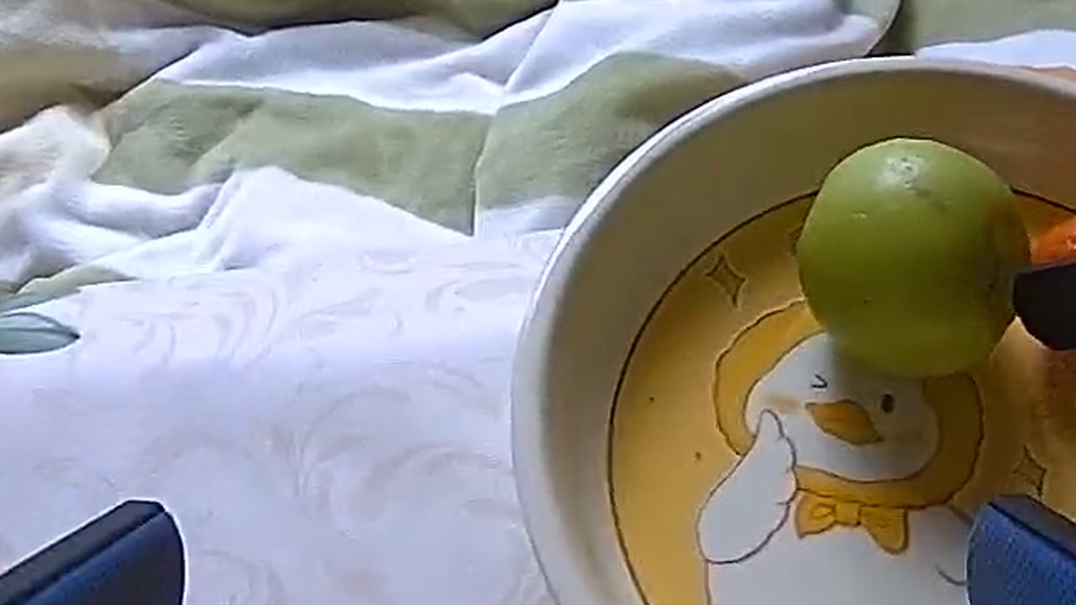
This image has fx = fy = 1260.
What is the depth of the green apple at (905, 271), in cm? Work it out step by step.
True size ≈ 5.1 cm
Opposite edges: (889, 373), (928, 141)
Apparent size = √((928 − 889)² + (373 − 141)²) = 235 px
Depth = focal length × true size ÷ apparent size = 1260 × 5.1 ÷ 235 = 27.3 cm
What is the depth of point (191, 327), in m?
0.308
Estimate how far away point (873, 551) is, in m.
0.256
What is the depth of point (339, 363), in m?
0.297
